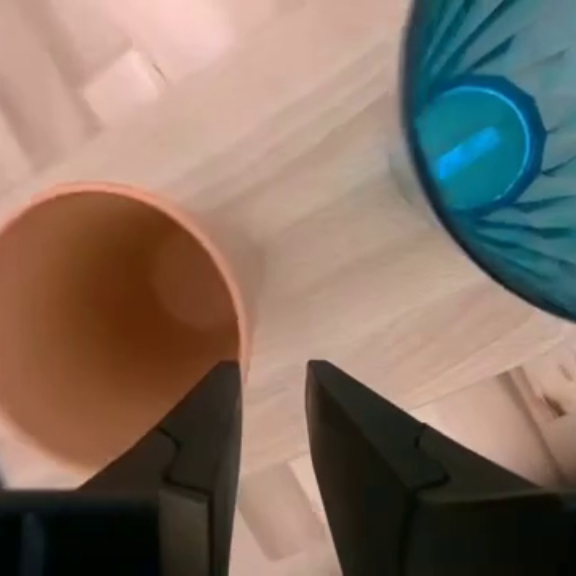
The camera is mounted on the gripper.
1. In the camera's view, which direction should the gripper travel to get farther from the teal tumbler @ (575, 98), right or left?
left
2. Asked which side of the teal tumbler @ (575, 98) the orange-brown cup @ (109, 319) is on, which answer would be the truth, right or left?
left
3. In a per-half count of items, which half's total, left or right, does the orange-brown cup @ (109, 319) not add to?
right
